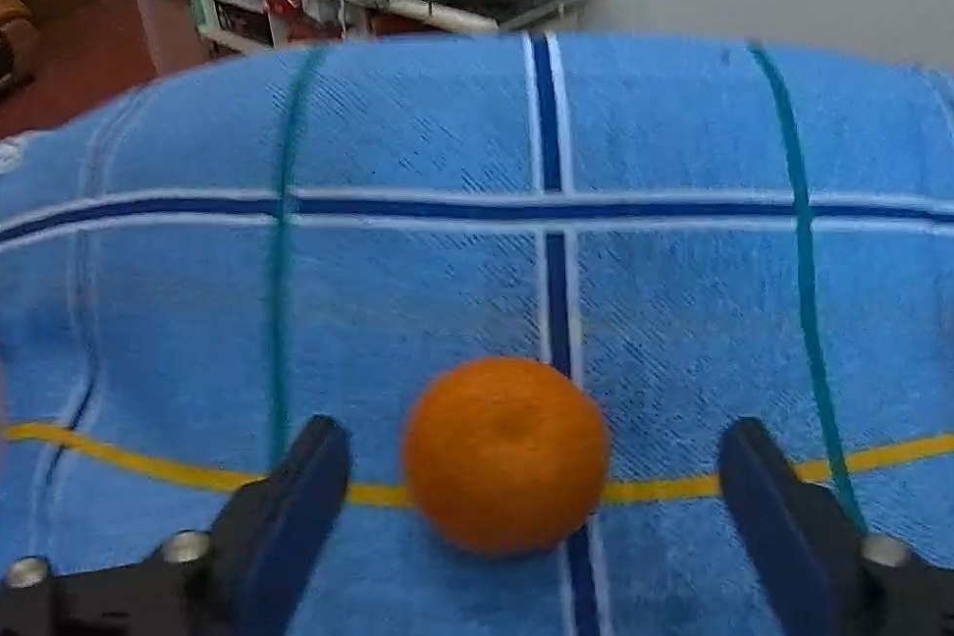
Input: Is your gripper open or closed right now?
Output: It is open.
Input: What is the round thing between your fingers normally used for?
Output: It is a fruit that is normally peeled and eaten.
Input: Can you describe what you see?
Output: An orange citrus fruit sits on a blue cloth with white, navy, green and yellow stripes, between the two dark fingers of my open gripper.
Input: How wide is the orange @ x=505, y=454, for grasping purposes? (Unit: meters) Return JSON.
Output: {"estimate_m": 0.046}
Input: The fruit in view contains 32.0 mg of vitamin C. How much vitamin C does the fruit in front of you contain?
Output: The fruit contains 32.0 mg of vitamin C.
